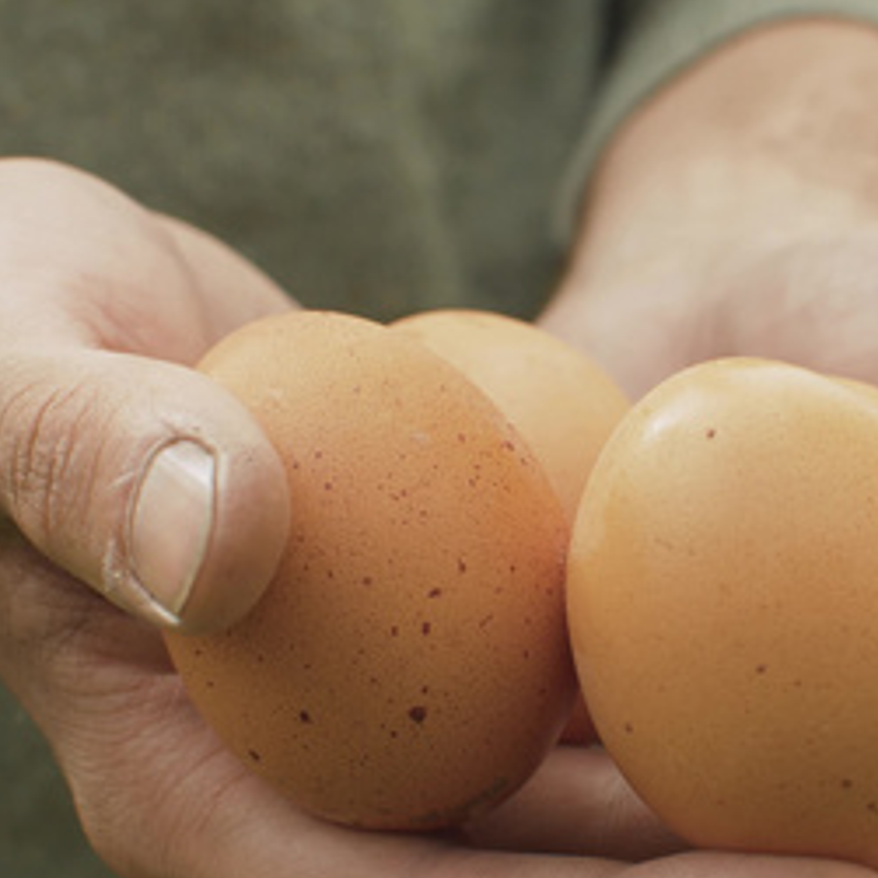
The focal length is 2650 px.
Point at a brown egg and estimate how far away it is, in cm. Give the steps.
Position in the image: (390, 585)
Edge pixels: (358, 320), (414, 827)
Size in the image = √((414 - 358)² + (827 - 320)²) = 510 px
True size ≈ 5.4 cm
Distance = focal length · true size / size in the image = 2650 · 5.4 / 510 = 28.1 cm
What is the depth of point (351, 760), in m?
0.279
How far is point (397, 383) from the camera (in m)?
0.286
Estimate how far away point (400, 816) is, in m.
0.286
